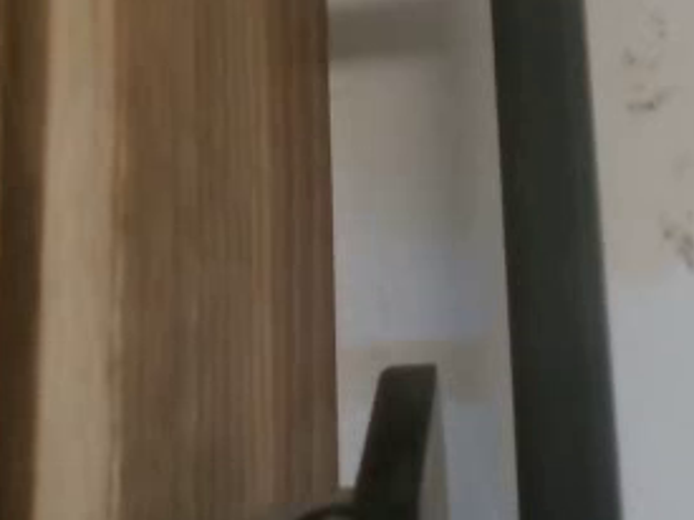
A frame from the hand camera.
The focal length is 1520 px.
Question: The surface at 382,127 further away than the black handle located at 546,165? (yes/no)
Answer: yes

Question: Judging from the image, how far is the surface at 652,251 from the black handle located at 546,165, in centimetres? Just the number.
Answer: 6.7

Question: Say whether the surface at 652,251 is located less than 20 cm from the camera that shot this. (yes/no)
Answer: no

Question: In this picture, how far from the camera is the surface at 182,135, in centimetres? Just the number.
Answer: 21.7

